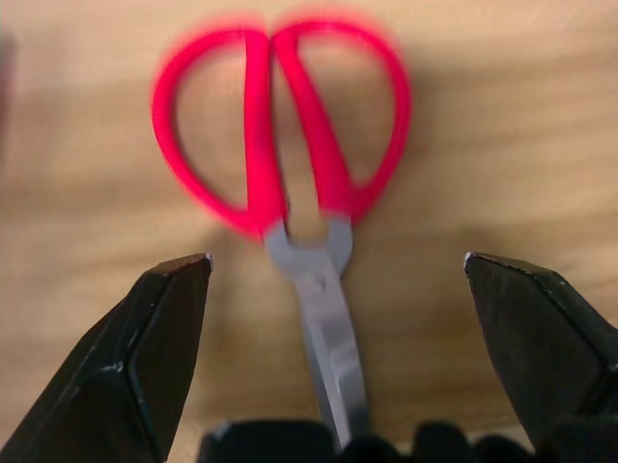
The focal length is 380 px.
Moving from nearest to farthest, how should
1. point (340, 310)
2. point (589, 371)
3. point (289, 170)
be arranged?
point (589, 371), point (340, 310), point (289, 170)

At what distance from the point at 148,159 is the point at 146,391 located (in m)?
0.086

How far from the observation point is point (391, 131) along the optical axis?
0.128 m

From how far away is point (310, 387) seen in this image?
0.105 metres

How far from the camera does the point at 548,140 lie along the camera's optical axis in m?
0.125

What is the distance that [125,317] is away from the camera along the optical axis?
2.67 inches

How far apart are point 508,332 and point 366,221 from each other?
5.1 centimetres

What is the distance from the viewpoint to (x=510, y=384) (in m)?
0.082

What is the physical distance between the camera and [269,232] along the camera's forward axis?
114 mm

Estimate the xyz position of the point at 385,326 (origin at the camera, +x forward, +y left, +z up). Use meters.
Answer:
(0.108, -0.022, -0.027)

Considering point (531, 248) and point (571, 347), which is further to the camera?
point (531, 248)

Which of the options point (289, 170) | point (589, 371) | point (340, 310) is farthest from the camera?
point (289, 170)

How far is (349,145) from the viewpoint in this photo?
128mm

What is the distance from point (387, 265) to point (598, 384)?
0.196 feet

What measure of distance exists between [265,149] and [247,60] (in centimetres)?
3.6

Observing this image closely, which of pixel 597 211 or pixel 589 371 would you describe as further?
pixel 597 211

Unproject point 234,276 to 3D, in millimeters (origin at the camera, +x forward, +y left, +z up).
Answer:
(115, 23, -13)

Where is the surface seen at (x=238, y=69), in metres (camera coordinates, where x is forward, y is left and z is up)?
(0.136, 0.025, 0.059)

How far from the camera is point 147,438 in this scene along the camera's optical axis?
6.6 cm

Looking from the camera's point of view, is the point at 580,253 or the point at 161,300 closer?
the point at 161,300

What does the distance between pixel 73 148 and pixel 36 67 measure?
0.129 ft

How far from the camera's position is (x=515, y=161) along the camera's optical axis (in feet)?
0.405

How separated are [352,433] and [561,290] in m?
0.056
